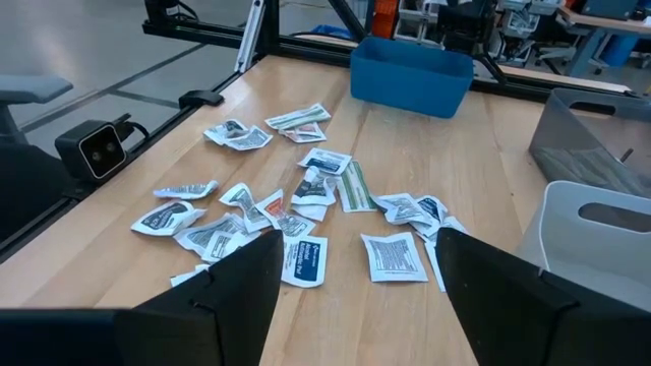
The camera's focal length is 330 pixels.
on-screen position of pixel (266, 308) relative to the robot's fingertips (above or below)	below
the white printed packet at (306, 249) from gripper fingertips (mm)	183
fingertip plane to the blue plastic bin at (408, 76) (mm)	413
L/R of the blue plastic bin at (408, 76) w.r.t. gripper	right
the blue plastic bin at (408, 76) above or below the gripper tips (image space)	above
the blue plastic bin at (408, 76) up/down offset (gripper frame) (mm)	33 up
